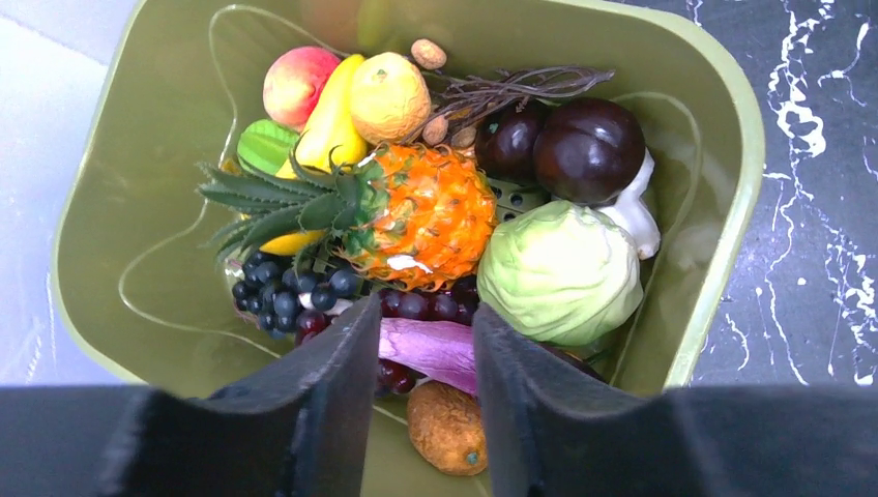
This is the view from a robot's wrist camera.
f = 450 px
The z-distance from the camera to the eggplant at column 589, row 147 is 0.246 meters.
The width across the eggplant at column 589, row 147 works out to 0.059 meters.
